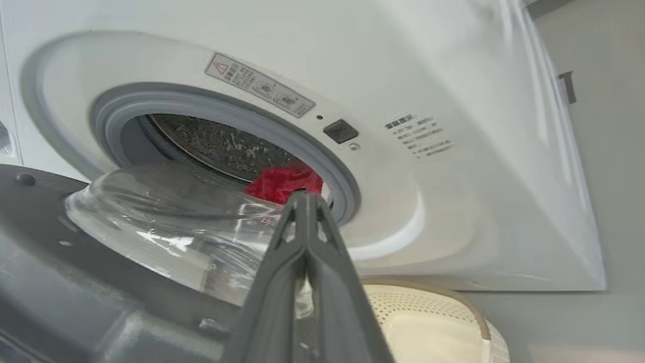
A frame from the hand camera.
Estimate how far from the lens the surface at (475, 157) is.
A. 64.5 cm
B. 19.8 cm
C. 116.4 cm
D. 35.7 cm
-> B.
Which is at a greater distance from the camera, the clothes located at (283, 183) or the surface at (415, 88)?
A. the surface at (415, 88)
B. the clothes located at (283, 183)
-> B.
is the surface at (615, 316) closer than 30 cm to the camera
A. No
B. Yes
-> A.
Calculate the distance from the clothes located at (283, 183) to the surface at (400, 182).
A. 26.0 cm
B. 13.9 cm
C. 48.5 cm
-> A.
